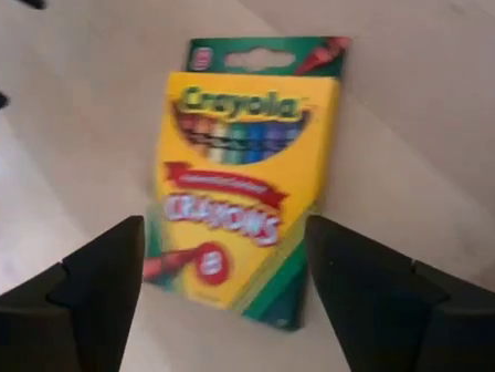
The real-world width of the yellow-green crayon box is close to seven centimetres.
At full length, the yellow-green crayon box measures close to eleven centimetres.
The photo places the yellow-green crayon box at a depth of fourteen centimetres.
